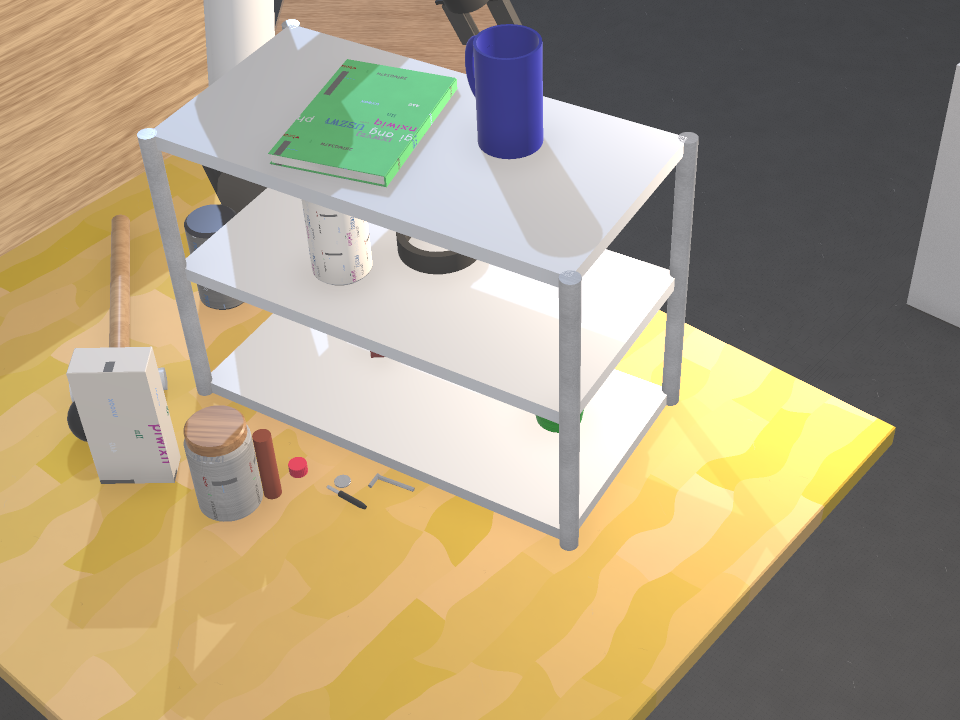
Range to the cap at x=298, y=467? 1.61m
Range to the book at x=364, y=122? 1.46m
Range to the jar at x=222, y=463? 1.51m
